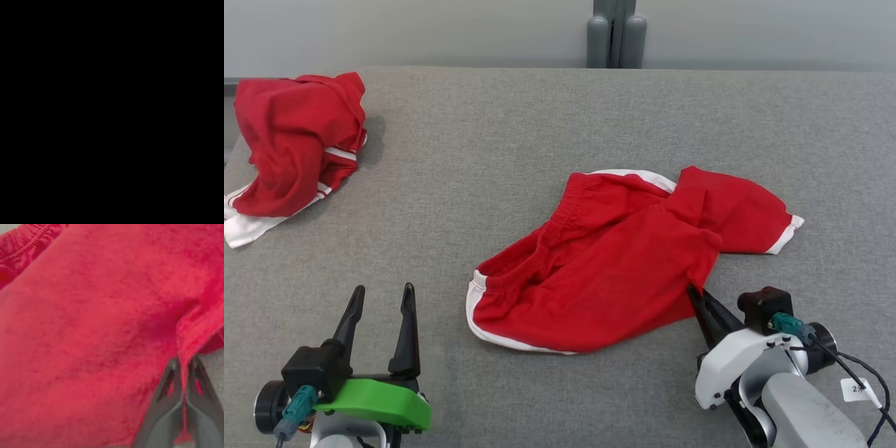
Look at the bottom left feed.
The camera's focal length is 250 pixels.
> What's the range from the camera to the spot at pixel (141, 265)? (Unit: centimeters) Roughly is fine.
11
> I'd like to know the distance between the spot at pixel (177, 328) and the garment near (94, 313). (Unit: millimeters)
37
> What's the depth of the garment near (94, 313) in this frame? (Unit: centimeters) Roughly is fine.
11
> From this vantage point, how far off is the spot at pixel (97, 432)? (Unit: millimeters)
118
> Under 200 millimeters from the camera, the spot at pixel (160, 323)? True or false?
true
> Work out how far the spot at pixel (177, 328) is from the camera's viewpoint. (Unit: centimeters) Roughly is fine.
10
